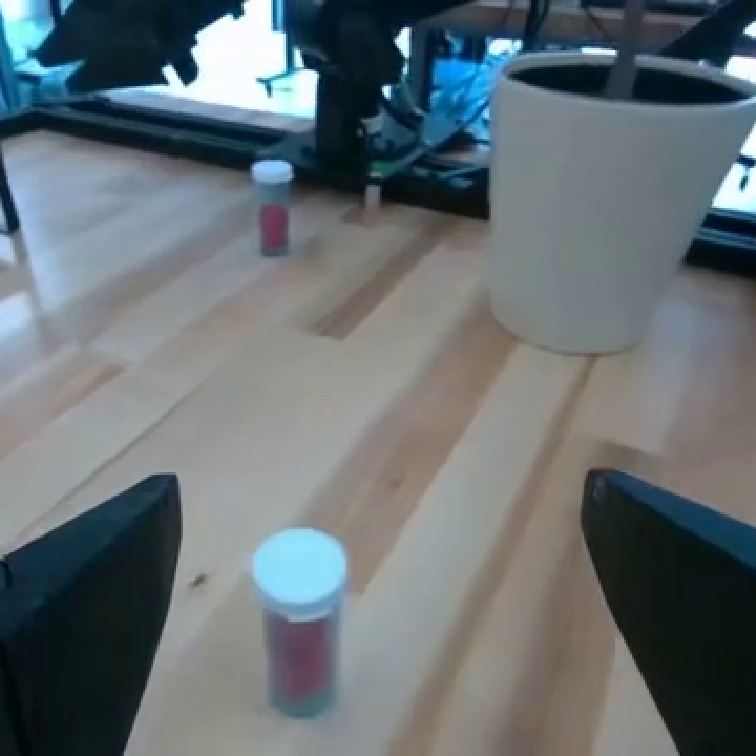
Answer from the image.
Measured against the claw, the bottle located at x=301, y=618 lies left.
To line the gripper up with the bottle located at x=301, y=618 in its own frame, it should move 1.5cm left and 6.6cm down.
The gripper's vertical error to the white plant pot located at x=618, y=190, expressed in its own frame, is 3.2cm up.
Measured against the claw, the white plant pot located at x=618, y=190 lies right.
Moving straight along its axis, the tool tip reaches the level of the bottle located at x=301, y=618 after 5.3cm.
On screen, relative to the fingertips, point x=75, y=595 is lower.
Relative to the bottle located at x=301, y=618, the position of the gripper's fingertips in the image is higher.
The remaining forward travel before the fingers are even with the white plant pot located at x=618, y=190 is 24.2cm.
